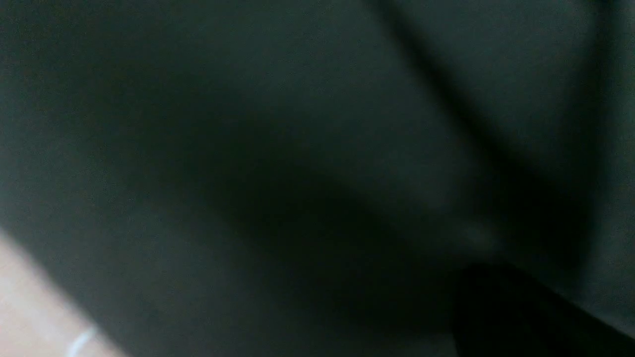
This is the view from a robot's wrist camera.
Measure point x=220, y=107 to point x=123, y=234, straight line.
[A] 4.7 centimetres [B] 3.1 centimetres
[A] 4.7 centimetres
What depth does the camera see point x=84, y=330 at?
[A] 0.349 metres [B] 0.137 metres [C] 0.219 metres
[B] 0.137 metres
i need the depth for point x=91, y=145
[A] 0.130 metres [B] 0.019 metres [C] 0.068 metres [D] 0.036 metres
[A] 0.130 metres
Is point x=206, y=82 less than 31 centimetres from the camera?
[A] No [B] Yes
[B] Yes
